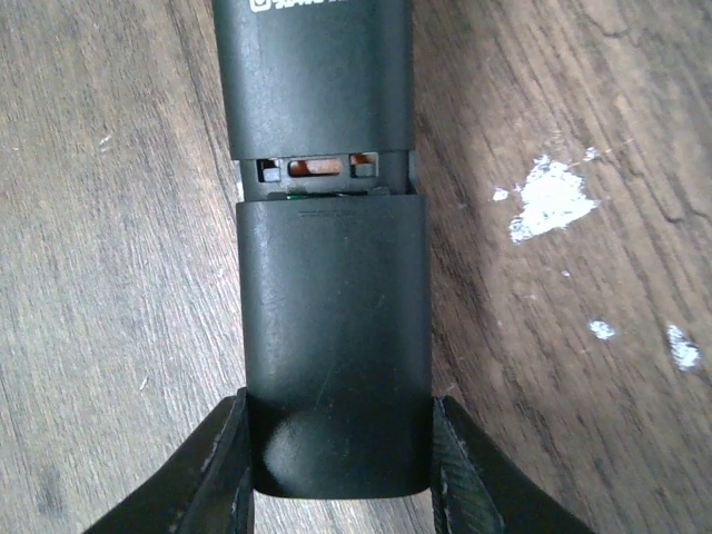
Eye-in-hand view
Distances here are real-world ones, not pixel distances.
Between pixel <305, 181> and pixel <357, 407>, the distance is 0.046 meters.
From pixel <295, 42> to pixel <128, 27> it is 0.085 meters.
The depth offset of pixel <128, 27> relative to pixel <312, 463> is 0.047 meters.
